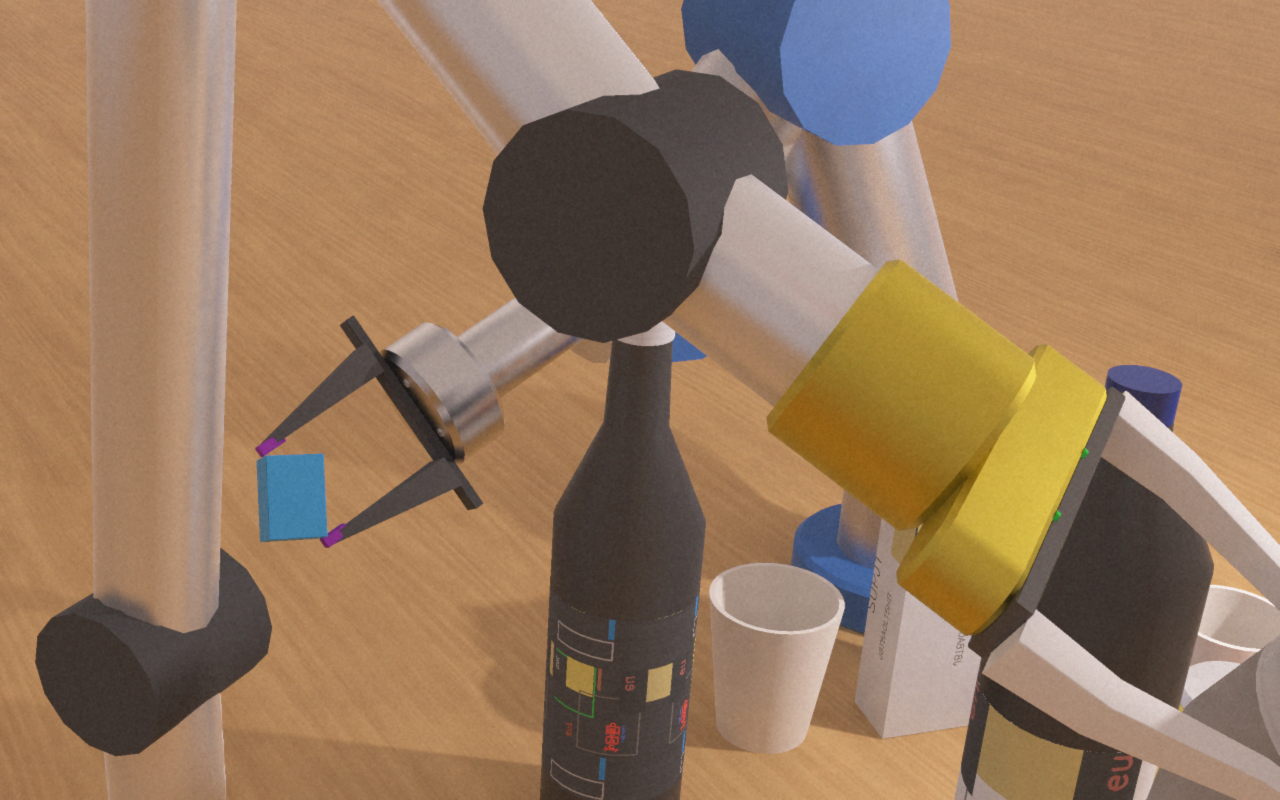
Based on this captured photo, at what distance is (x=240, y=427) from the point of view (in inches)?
48.47

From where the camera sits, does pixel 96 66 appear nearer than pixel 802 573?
Yes

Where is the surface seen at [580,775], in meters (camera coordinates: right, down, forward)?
(-0.030, 0.192, 0.762)

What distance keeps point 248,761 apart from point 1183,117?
2238 millimetres

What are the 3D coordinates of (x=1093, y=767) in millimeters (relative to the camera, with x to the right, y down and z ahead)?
(196, 158, 644)

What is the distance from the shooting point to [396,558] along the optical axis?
1.054 meters

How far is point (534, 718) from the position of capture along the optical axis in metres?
0.894

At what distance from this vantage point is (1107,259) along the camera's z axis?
1.817m

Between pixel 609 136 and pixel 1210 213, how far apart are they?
1.824 metres

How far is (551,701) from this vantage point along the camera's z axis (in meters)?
0.764

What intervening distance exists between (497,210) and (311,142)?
171.9 centimetres

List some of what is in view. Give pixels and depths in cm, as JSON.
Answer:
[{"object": "cup", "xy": [770, 662], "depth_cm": 84.1}, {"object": "block", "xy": [291, 497], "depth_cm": 81.8}]

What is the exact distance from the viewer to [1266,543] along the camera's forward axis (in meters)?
0.467

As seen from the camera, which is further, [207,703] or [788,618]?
[788,618]

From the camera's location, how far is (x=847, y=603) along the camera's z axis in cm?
99.7

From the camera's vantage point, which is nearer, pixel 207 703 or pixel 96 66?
pixel 96 66

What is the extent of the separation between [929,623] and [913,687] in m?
0.044

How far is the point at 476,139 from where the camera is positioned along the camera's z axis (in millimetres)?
2148
